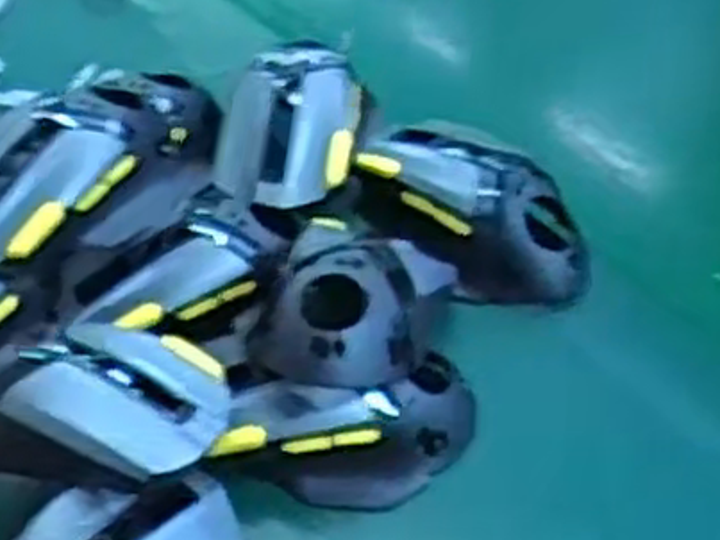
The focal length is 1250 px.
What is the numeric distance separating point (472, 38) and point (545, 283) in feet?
1.918

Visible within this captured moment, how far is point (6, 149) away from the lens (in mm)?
502

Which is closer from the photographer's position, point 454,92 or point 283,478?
point 283,478

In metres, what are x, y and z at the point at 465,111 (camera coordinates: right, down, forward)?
(0.094, -0.141, 1.125)

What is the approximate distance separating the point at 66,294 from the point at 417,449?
0.545 feet

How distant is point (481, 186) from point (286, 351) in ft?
0.436

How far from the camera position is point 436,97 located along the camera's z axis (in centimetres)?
112.5

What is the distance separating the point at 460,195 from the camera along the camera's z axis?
55.1 centimetres

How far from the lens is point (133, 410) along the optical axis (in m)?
0.448

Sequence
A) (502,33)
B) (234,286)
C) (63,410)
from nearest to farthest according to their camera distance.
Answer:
(63,410) < (234,286) < (502,33)

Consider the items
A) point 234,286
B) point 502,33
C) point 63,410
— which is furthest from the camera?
point 502,33

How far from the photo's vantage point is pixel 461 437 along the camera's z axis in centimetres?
50.0

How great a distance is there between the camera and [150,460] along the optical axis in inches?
17.26

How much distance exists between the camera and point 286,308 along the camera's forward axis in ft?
1.556

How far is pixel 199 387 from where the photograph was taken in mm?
464

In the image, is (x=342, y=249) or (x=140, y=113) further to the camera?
(x=140, y=113)

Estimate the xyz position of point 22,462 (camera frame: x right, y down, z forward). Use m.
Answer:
(-0.121, 0.069, 0.446)

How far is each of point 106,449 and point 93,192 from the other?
0.117m

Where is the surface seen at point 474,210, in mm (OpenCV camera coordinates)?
(50, -26, 550)

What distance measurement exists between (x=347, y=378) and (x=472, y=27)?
687 mm

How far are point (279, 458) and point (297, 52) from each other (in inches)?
8.65

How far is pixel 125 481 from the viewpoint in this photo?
440mm

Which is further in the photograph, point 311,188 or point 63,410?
point 311,188
